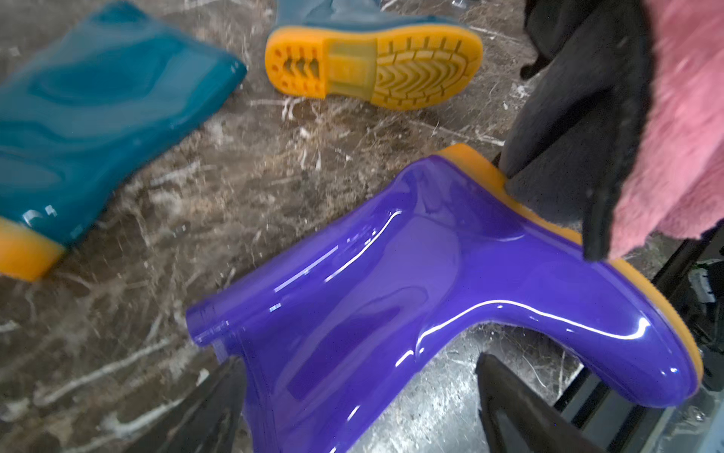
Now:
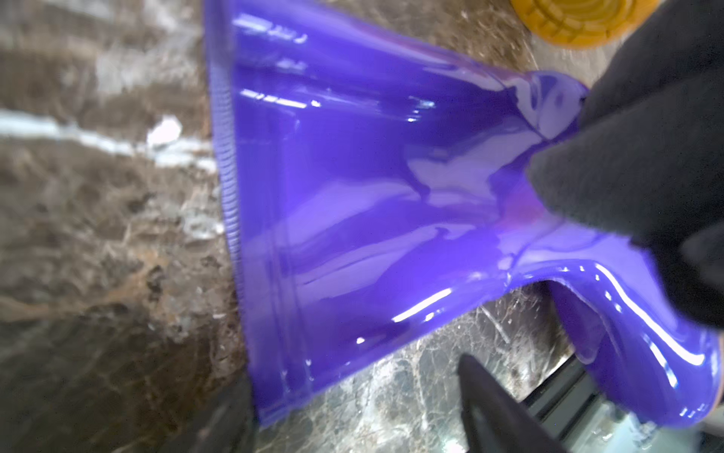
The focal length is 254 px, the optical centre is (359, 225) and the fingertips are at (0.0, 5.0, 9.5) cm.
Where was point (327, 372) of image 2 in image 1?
out of view
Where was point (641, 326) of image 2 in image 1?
[563, 325]
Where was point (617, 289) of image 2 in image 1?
[528, 308]
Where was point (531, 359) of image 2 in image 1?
[536, 376]
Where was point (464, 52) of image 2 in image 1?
[356, 185]
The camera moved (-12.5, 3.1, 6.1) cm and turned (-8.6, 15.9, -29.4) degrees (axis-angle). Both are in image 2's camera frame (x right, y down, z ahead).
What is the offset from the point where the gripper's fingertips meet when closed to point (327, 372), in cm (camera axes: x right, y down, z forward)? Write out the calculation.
Same point in image 1: out of view, so can't triangulate
Depth by eye ≈ 11.3 cm
Right of the camera ≈ -1.4 cm
Down from the camera ≈ 6.1 cm
Offset = (right, down, depth) - fingertips = (-1.4, 6.1, 11.3) - (0.0, 5.0, 9.5) = (-1.4, 1.1, 1.8) cm
Between the fingers? maybe
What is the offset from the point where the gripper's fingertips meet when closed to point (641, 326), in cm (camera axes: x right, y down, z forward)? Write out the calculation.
Same point in image 1: (563, 325)
Lens distortion: small
Corrected for the turn = (563, 325) rotated by (8.6, -15.9, 29.4) degrees = (411, 329)
Parallax in x = 411 - 641 = -230 px
Pixels from centre = 411 - 359 = 52 px
Depth = (focal length × move right - pixels from centre × move ahead) / parallax = (254 × (-12.5) - 52 × 6.1) / (-230) = (-3175 - 317.2) / (-230) = -3492.2 / (-230) = 15.2 cm
Right of the camera ≈ 17.0 cm
Down from the camera ≈ 5.7 cm
Offset = (right, down, depth) - fingertips = (17.0, 5.7, 15.2) - (0.0, 5.0, 9.5) = (17.0, 0.7, 5.7) cm
Between the fingers? no
